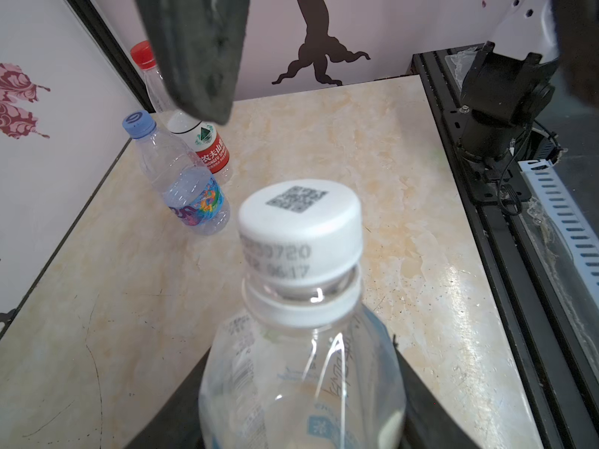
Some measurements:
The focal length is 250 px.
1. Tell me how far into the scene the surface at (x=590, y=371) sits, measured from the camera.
24.9 cm.
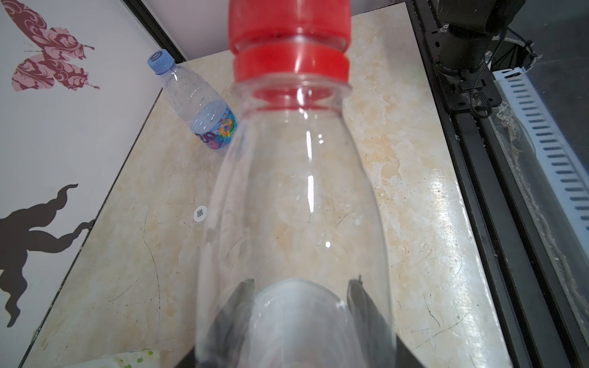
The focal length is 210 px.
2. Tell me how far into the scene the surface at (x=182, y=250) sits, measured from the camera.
36.2 cm.
